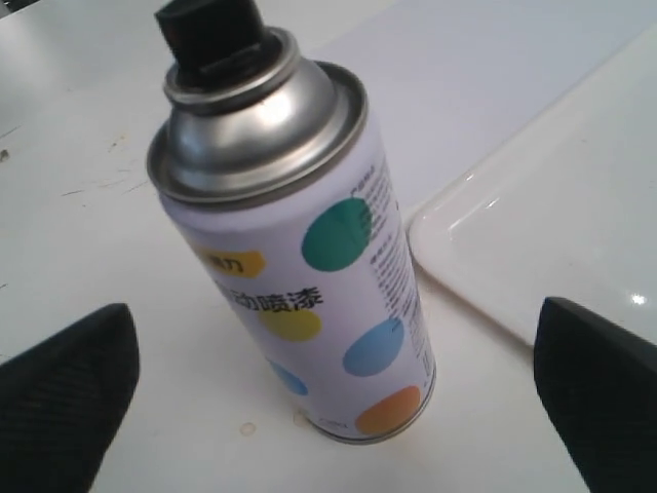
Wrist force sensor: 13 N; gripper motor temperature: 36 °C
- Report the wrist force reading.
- 13 N
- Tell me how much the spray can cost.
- Can't tell from the photo.
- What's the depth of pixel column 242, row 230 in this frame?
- ~11.4 cm
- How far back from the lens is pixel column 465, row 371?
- ~20.9 cm
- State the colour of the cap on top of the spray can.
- The cap is black.
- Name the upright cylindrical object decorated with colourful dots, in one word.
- Can
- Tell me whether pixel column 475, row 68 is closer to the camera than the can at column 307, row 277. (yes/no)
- no
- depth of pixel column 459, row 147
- ~30.8 cm
